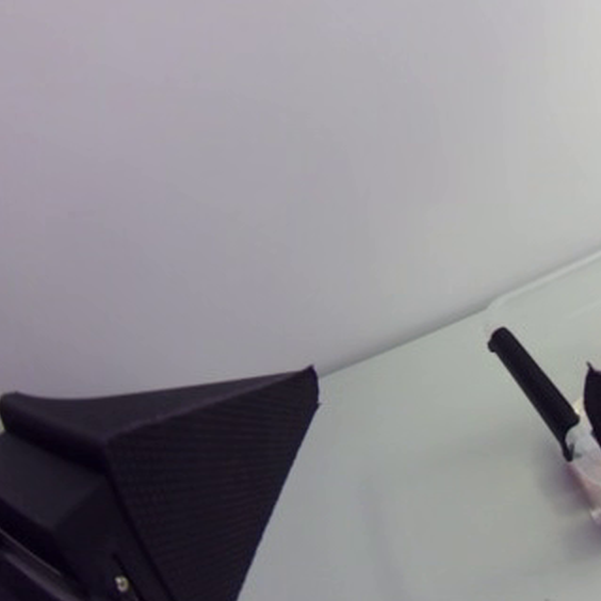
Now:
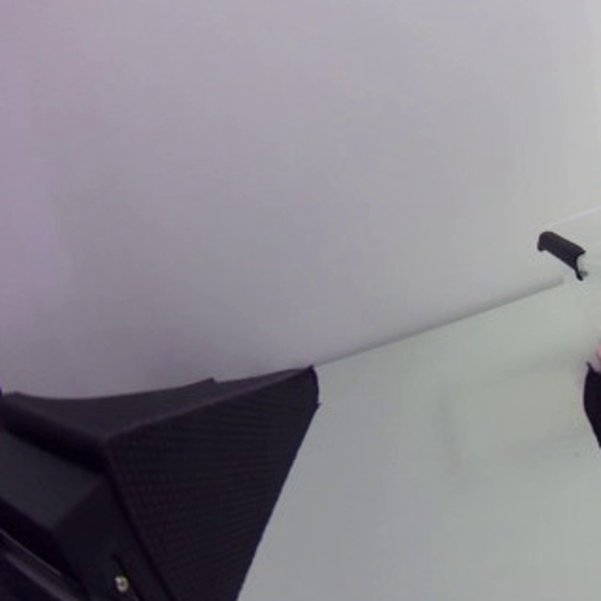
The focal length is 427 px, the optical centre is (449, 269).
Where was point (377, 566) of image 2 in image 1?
out of view
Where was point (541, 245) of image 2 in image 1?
[492, 346]
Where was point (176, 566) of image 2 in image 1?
on the gripper
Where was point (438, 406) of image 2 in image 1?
[364, 507]
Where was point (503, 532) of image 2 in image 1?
out of view
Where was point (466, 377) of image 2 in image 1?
[393, 461]
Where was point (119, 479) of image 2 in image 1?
on the gripper
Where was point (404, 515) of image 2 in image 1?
out of view
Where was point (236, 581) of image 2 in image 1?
on the gripper
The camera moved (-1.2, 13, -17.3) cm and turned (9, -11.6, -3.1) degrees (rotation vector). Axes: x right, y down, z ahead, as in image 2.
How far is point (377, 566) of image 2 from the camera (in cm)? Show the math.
In image 1: out of view, so can't triangulate
Depth: about 30.8 cm
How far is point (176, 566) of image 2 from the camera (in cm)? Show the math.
In image 1: it moves with the camera, so can't triangulate
Depth: about 4.3 cm
